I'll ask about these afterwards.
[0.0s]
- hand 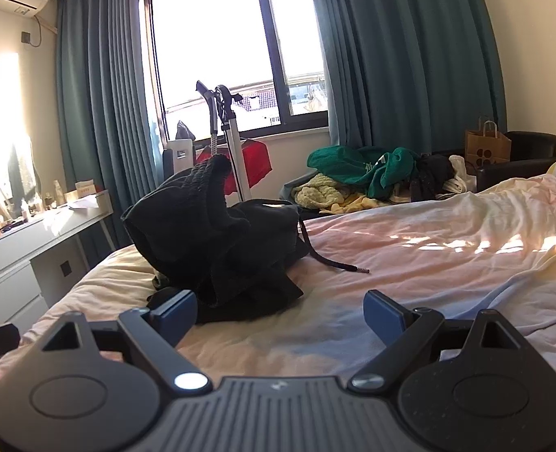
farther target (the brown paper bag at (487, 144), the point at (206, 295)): brown paper bag at (487, 144)
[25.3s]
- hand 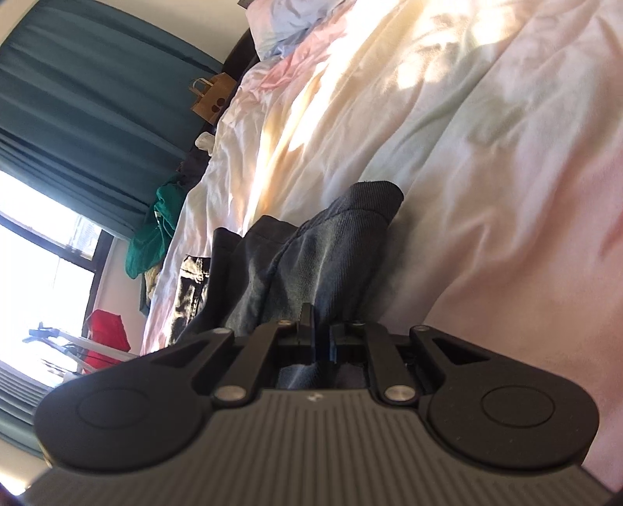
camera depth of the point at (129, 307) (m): 1.50
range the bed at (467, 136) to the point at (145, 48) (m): 2.08
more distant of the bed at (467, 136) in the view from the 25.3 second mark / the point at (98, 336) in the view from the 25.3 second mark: point at (98, 336) in the view from the 25.3 second mark
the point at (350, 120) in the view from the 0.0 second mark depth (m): 1.67
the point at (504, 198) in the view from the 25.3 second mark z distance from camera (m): 0.12
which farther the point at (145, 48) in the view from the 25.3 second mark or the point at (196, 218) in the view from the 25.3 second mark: point at (145, 48) in the view from the 25.3 second mark
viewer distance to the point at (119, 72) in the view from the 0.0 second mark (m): 1.63
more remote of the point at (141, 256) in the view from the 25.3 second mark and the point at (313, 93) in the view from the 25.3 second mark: point at (141, 256) in the view from the 25.3 second mark
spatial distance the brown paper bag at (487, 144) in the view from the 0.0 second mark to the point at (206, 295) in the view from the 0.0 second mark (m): 1.74
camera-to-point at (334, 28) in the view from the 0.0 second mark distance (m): 1.50
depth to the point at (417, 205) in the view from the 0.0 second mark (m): 0.70
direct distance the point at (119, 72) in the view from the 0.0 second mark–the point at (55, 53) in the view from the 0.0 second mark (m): 0.74
